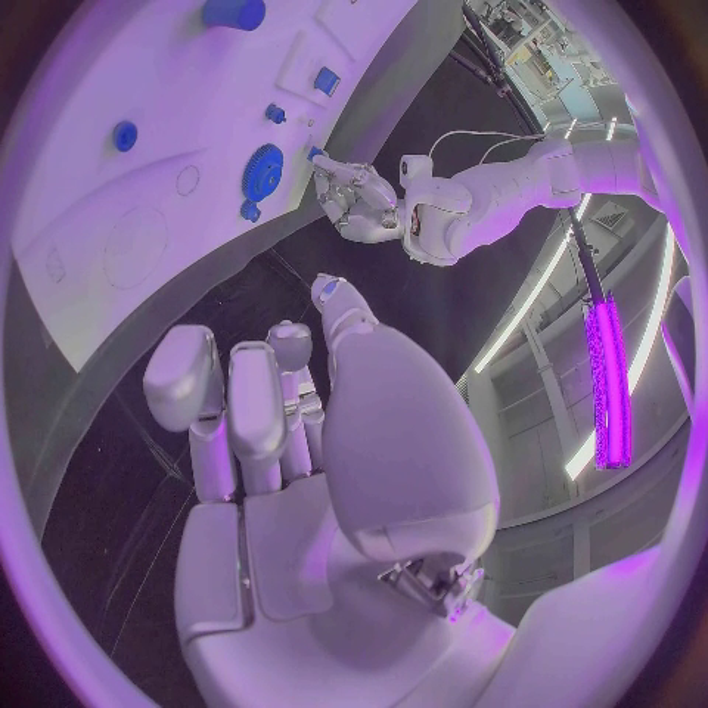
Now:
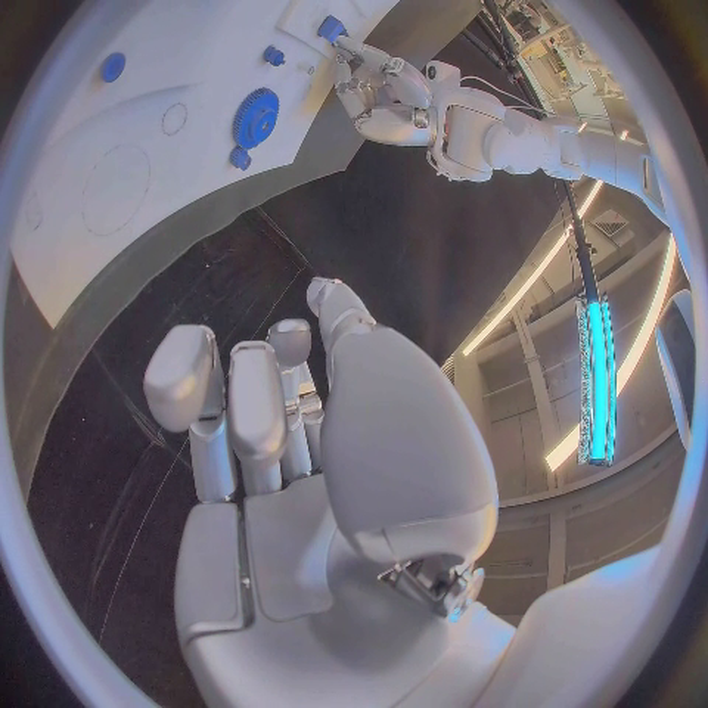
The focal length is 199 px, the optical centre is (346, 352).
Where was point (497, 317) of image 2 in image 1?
[507, 330]
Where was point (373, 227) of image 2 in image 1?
[379, 256]
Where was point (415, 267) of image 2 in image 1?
[421, 291]
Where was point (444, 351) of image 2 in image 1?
[456, 369]
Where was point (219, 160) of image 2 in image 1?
[230, 213]
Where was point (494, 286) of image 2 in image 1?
[501, 300]
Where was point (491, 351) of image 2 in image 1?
[504, 365]
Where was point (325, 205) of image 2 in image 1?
[331, 239]
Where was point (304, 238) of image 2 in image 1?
[313, 272]
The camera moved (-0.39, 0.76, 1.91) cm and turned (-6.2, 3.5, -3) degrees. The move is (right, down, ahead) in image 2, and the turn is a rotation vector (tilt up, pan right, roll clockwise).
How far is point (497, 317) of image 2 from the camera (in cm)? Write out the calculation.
Same point in image 1: (507, 330)
Lens distortion: too large to triangulate
Depth ≈ 195.2 cm
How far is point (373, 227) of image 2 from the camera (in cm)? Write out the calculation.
Same point in image 1: (379, 256)
Lens distortion: too large to triangulate
Depth ≈ 90.1 cm
